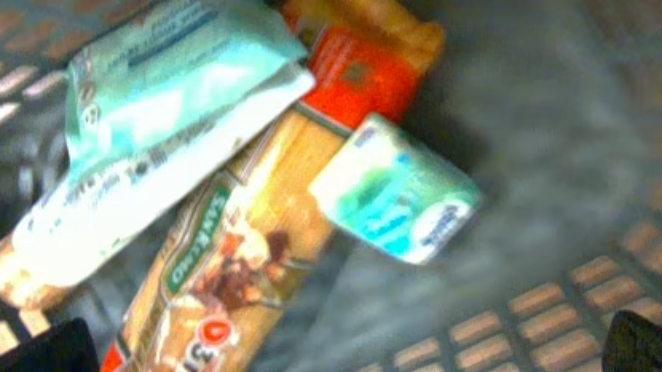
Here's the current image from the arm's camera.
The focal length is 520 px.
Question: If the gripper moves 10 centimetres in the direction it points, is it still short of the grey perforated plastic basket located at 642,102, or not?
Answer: yes

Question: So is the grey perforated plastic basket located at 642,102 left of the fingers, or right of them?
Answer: right

